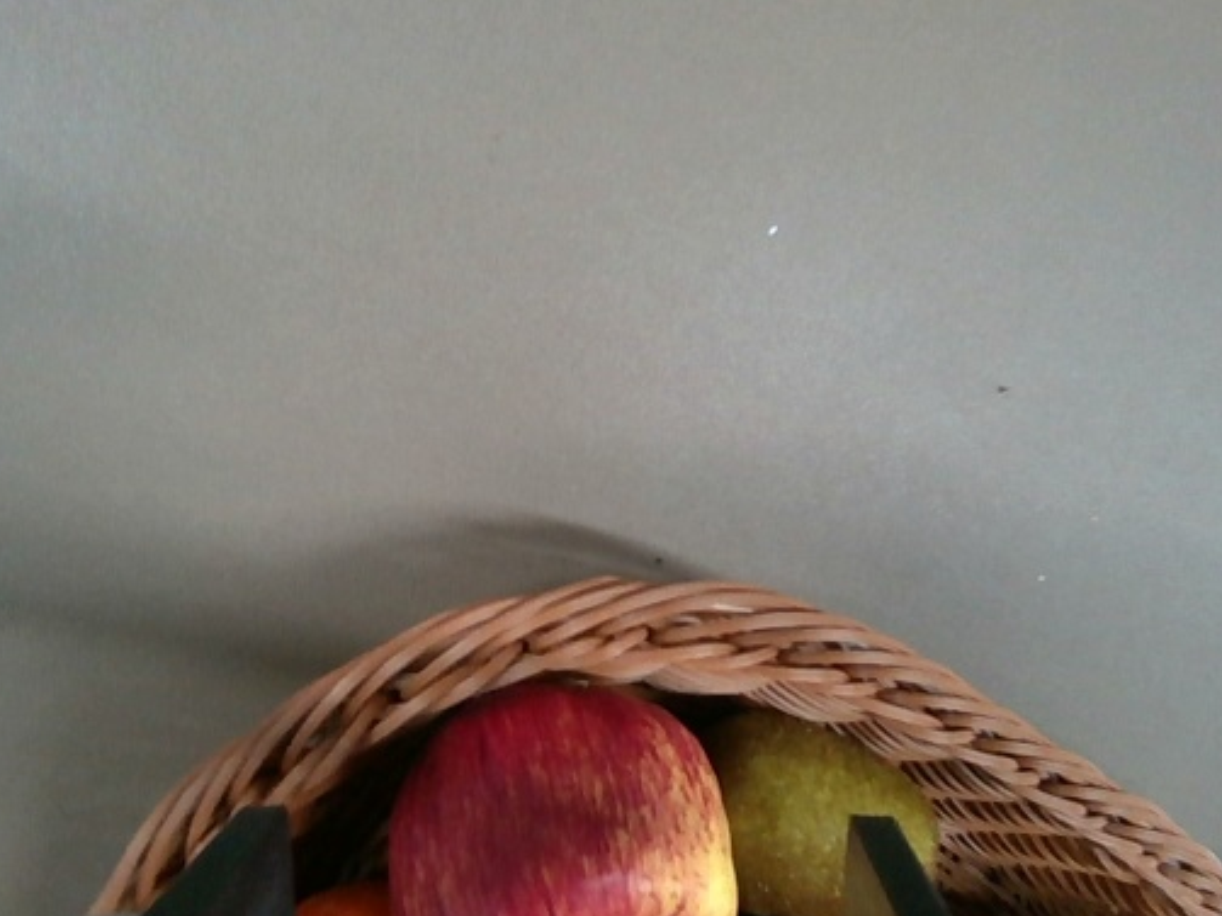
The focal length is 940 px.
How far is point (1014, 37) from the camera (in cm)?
25.2
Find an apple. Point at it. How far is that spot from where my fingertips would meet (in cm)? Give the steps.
Where the fingertips would meet: pixel (570, 870), depth ≈ 16.4 cm
Apple: pixel (562, 856), depth ≈ 16.8 cm
Ahead = object depth - fingertip depth = 16.8 - 16.4 = 0.4 cm
Right of the fingertips ≈ -0.2 cm
Down from the fingertips ≈ -0.1 cm
Straight-line distance = √(ahead² + right² + down²) = √(0.4² + (-0.2)² + (-0.1)²) = 0.5 cm
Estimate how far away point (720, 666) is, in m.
0.20
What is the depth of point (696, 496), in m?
0.26
